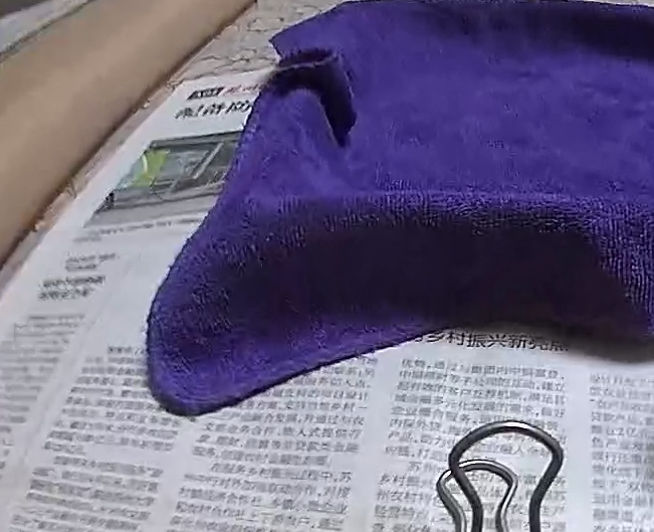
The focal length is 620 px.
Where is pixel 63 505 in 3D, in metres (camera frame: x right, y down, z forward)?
(-0.072, 0.057, 0.144)

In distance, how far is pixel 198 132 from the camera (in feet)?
0.981

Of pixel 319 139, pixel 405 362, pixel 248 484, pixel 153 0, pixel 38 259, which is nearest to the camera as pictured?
pixel 248 484

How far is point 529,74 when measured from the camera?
11.33 inches

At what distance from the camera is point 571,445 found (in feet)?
0.433

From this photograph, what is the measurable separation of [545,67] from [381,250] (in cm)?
19.4

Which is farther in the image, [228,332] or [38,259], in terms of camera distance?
[38,259]

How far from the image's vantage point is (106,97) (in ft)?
1.065

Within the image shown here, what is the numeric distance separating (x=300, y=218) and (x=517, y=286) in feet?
0.189

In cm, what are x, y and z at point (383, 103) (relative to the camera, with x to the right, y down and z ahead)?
(2.3, -7.5, 27.4)

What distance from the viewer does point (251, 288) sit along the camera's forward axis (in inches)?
6.37

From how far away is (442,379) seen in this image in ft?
0.503

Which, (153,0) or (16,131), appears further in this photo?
(153,0)

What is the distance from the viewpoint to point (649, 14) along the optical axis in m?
0.284

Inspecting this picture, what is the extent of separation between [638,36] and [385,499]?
284 millimetres

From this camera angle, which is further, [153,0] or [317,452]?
[153,0]

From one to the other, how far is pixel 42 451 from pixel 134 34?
0.942 ft

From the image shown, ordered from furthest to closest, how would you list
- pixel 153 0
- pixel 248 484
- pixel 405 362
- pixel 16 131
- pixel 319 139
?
pixel 153 0, pixel 16 131, pixel 319 139, pixel 405 362, pixel 248 484

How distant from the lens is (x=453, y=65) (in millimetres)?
297

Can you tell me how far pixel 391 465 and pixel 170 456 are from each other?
5.7 cm

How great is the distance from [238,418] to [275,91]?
0.397 feet

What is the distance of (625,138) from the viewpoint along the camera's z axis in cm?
23.2

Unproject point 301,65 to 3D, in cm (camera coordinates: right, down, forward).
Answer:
(-1.1, -7.4, 21.8)
